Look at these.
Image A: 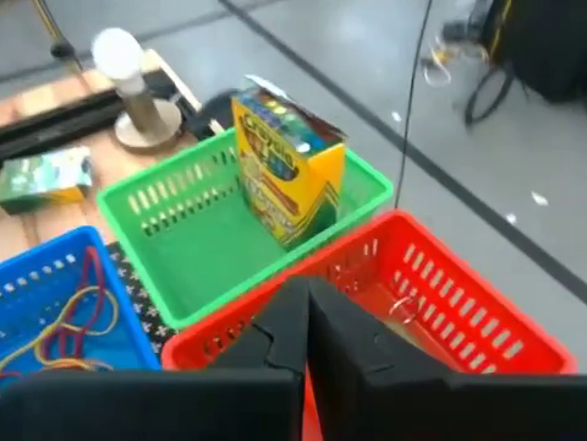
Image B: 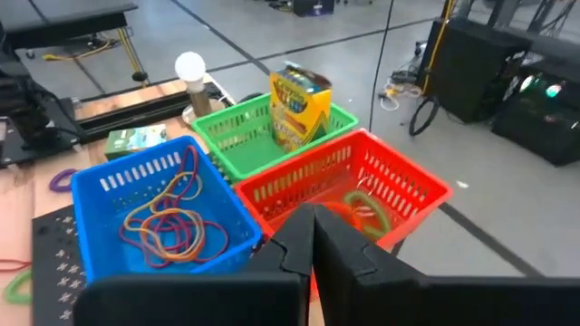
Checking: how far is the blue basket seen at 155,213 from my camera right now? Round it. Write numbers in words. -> twenty-eight centimetres
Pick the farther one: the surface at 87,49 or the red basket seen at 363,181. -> the surface at 87,49
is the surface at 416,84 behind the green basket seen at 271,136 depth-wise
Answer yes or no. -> yes
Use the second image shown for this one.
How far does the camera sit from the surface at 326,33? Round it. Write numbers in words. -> three hundred sixty centimetres
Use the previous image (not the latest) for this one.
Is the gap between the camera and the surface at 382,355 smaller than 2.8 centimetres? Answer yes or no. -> no
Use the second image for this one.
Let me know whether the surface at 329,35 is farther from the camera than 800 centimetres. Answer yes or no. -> no
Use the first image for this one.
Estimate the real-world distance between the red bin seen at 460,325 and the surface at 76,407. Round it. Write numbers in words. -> twenty-two centimetres
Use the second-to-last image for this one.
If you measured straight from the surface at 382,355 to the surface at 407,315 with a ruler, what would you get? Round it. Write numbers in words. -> nineteen centimetres
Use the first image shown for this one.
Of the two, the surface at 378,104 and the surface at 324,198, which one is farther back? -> the surface at 378,104
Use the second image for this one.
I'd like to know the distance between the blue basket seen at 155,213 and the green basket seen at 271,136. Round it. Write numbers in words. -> seventeen centimetres
